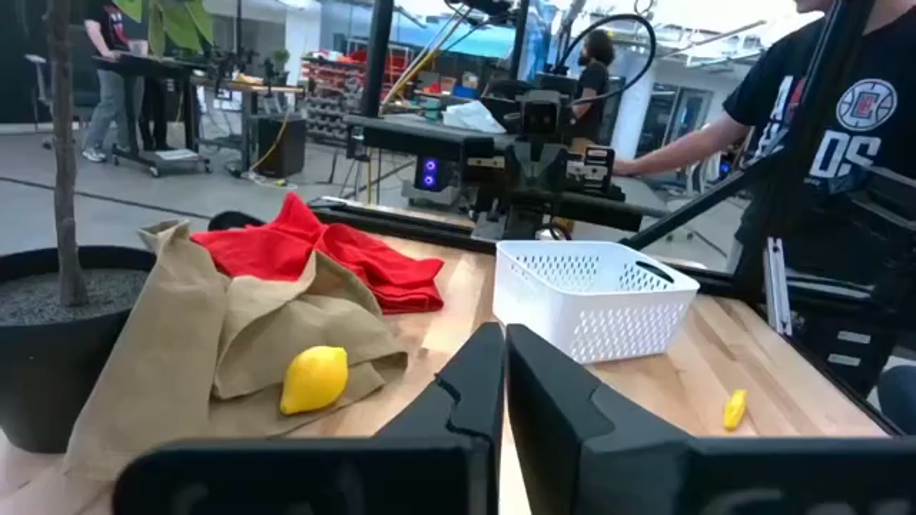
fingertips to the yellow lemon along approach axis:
18 centimetres
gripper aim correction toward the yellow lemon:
Left 11 centimetres / down 13 centimetres
